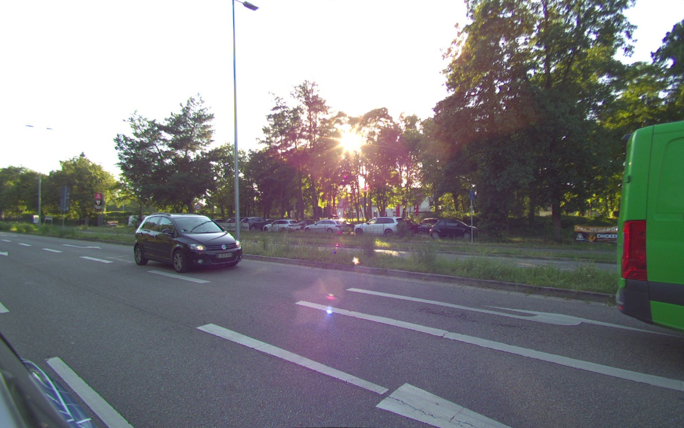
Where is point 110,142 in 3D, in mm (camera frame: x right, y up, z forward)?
(-23028, 6968, 36180)

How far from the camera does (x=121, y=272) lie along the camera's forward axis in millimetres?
9832

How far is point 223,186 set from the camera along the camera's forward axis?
6021 centimetres

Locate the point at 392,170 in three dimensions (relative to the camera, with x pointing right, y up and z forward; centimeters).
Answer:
(690, 504, 4366)

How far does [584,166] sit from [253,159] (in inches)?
1792

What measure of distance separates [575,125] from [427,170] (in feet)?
58.0

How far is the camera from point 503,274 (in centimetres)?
741

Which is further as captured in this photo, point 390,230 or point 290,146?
point 290,146

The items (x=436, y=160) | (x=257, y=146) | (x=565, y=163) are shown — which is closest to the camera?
(x=565, y=163)

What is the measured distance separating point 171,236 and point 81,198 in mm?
70363

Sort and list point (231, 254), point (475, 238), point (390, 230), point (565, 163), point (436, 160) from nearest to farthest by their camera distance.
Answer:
point (231, 254) < point (565, 163) < point (475, 238) < point (390, 230) < point (436, 160)

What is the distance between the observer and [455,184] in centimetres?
2457

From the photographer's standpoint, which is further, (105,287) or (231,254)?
(231,254)

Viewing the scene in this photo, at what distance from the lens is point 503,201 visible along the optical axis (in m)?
23.7

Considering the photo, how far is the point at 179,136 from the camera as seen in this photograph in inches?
1531

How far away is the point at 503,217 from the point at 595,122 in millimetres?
8227

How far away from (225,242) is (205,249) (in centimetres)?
63

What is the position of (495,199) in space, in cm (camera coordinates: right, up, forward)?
(1064, 89, 2377)

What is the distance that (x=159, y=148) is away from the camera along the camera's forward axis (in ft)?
138

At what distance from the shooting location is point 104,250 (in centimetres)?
1677

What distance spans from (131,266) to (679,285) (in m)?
12.1

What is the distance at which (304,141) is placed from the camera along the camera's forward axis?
59.8 meters

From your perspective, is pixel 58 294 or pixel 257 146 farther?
pixel 257 146
